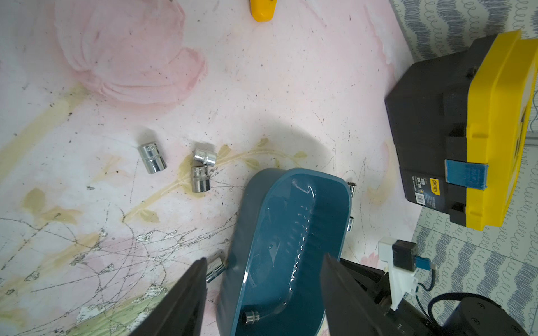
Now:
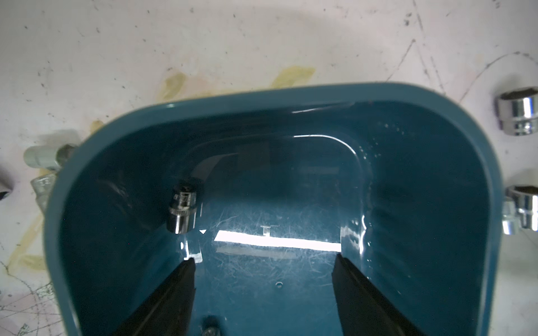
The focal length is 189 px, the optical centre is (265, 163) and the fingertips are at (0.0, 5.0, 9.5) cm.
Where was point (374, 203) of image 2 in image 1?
[313, 212]
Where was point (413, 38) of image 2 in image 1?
[333, 156]
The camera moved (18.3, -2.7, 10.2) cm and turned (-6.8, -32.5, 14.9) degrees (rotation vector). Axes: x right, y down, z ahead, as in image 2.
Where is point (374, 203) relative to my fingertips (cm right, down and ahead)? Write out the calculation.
Match in image 1: (313, 212)
Lens distortion: small
Without the rotation = (313, 212) rotated by (6.8, 32.5, -14.9) degrees = (476, 167)
Shift in x = 476 - 374 = 102 px
Pixels from centre = 476 - 265 = 211 px
Depth = (focal length · move right - pixels from centre · move ahead) / shift = (189 · 18.3 - 211 · 10.2) / 102 = (3458.7 - 2152.2) / 102 = 1306.5 / 102 = 12.8 cm
Right of the camera = (x - centre x) · depth / focal length = (374 - 265) · 12.8 / 189 = 7.4 cm
Down from the camera = (y - centre y) · depth / focal length = (203 - 163) · 12.8 / 189 = 2.7 cm
Offset = (right, down, depth) - fingertips = (7.4, 2.7, 12.8) - (0.0, 5.0, 9.5) = (7.4, -2.3, 3.3) cm
Between the fingers? no
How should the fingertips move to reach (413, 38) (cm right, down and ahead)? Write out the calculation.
Match in image 1: (333, 156)
Lens distortion: small
Without the rotation = (333, 156) rotated by (6.8, 32.5, -14.9) degrees = (500, 76)
Shift in x = 500 - 413 = 87 px
Pixels from centre = 500 - 265 = 235 px
Depth = (focal length · move right - pixels from centre · move ahead) / shift = (189 · 18.3 - 235 · 10.2) / 87 = (3458.7 - 2397) / 87 = 1061.7 / 87 = 12.2 cm
Right of the camera ≈ 9.6 cm
Down from the camera ≈ -7.6 cm
Offset = (right, down, depth) - fingertips = (9.6, -7.6, 12.2) - (0.0, 5.0, 9.5) = (9.6, -12.6, 2.7) cm
Between the fingers? no
